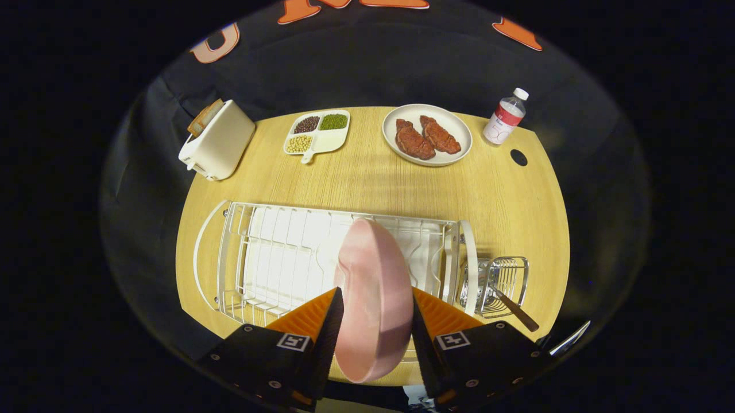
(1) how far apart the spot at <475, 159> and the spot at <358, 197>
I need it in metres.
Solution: 0.26 m
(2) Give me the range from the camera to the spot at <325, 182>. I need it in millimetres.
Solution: 344 mm
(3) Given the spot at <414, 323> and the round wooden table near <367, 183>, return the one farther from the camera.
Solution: The round wooden table near <367, 183>
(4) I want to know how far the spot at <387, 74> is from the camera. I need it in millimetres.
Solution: 345 mm
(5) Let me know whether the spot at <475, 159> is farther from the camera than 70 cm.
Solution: No
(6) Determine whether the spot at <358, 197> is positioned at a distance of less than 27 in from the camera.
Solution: Yes
